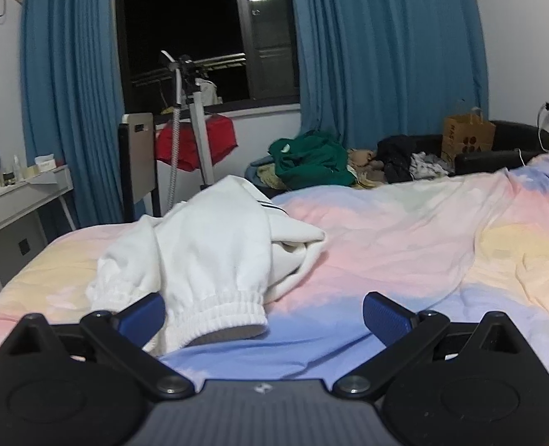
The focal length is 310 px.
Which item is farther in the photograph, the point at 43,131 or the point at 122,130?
the point at 43,131

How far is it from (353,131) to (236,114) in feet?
2.371

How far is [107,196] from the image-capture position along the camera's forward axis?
198.3 cm

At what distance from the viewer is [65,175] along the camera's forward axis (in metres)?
1.808

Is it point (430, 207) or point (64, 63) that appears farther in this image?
point (64, 63)

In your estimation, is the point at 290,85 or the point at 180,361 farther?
the point at 290,85

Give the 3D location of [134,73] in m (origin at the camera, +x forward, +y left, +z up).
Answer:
(1.983, 1.046, 1.126)

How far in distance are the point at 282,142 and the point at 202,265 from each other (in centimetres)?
136.4

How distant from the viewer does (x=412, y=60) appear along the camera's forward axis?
5.160 feet

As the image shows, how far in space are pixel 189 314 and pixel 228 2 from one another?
2172 millimetres

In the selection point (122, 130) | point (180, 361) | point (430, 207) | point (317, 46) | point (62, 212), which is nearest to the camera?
point (180, 361)

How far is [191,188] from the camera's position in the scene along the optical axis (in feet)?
6.075

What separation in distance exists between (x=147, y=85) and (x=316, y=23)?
1.315 meters

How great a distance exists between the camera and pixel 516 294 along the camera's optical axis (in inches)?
13.42

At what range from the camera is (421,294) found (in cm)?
38.1

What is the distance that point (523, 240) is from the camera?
1.515 ft

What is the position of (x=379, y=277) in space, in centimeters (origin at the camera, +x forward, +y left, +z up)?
(42.7, -15.0, -7.7)

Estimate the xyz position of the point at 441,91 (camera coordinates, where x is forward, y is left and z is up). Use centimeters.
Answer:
(163.9, -105.1, 82.7)

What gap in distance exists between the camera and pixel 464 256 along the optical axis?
0.453 m

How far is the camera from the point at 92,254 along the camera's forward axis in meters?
0.574

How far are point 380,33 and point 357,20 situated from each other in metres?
0.164

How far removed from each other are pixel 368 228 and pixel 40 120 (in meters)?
2.440

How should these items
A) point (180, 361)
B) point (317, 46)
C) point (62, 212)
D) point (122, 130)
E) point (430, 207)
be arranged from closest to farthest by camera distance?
1. point (180, 361)
2. point (430, 207)
3. point (122, 130)
4. point (317, 46)
5. point (62, 212)
